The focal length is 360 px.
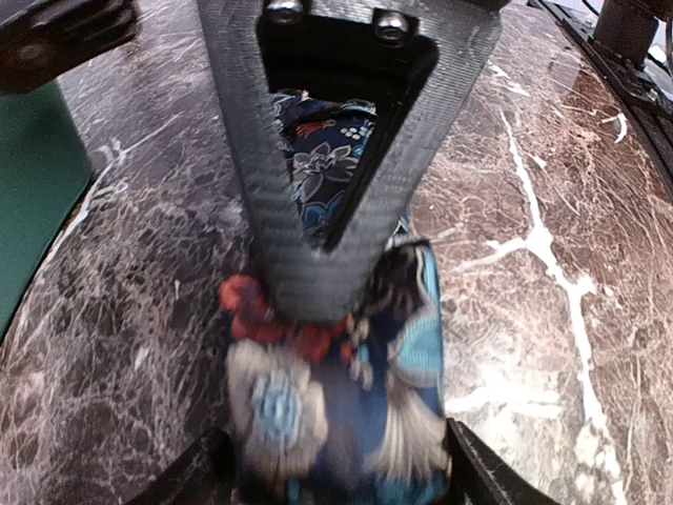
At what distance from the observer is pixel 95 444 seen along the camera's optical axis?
0.094 metres

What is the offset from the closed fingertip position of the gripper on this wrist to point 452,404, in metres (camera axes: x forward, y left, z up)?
(0.010, -0.037, 0.007)

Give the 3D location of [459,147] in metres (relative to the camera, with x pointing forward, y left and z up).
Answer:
(0.170, -0.067, 0.054)

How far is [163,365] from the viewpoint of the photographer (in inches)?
4.40

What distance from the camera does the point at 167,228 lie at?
0.477 ft

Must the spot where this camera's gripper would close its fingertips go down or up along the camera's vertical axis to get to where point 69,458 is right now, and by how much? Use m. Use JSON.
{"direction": "down", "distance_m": 0.018}

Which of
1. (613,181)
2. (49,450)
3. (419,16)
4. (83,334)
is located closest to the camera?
(419,16)

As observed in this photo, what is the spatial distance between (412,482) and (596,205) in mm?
163

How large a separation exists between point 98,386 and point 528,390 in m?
0.150

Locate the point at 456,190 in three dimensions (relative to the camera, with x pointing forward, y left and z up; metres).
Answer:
(0.153, -0.058, 0.028)

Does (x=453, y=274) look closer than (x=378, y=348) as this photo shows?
No

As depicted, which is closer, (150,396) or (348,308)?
(348,308)

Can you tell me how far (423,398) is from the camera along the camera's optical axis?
6.9cm

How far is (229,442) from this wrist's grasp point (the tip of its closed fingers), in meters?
0.031

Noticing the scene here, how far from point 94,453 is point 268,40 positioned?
135mm

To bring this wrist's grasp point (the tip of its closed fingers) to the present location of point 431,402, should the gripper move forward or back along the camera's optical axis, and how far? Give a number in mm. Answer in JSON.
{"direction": "back", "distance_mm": 23}

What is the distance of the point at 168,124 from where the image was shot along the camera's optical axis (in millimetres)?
191

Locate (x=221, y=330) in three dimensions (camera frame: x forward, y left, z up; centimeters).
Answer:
(11.9, 3.7, -2.6)

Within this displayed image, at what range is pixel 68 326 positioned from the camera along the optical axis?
119 mm

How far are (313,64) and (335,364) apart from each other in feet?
0.236

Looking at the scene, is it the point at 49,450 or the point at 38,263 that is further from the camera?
the point at 38,263

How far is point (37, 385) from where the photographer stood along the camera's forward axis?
0.104 meters

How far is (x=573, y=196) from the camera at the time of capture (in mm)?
151

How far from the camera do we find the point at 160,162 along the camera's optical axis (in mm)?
171

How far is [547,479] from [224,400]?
0.108 metres

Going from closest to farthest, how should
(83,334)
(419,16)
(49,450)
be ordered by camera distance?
(419,16), (49,450), (83,334)
